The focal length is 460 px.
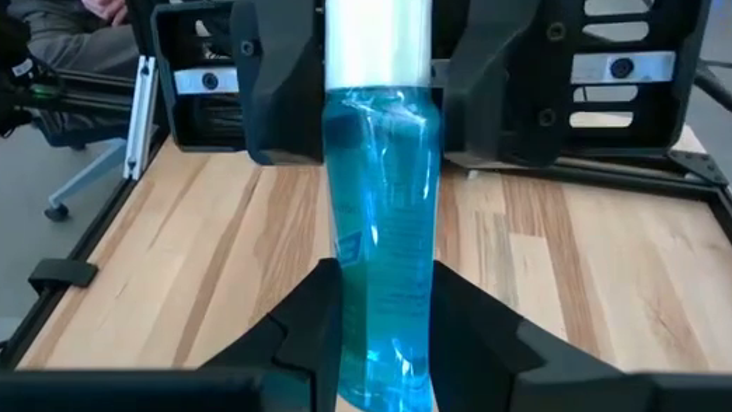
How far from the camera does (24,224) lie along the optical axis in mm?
1436

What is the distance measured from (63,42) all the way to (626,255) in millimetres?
1107

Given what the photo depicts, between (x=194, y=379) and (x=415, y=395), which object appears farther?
(x=415, y=395)

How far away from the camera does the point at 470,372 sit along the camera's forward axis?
2.94 inches

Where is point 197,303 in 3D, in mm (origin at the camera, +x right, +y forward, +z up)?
(-165, 434, -95)

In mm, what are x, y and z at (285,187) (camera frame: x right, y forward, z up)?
(-100, 555, 23)

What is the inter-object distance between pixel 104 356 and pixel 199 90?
325mm

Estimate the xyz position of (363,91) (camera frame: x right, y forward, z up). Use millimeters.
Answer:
(-1, 90, 23)

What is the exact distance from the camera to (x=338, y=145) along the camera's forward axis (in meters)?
0.091

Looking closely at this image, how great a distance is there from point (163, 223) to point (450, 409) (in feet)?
1.564

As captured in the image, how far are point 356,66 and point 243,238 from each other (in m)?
0.429

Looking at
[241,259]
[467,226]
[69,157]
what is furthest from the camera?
[69,157]

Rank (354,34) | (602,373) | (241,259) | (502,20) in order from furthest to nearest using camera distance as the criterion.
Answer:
(241,259) → (502,20) → (354,34) → (602,373)

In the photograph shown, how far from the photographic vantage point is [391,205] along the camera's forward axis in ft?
0.292

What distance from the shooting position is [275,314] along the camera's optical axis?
0.245ft

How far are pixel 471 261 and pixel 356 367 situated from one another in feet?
1.416

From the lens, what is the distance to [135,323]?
1.354 ft

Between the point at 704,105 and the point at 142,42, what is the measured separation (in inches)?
113.54

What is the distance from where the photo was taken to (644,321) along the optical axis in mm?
478

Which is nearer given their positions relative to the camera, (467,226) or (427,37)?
(427,37)

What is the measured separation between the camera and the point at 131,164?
1.765ft

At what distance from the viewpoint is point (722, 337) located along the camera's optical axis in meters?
0.475
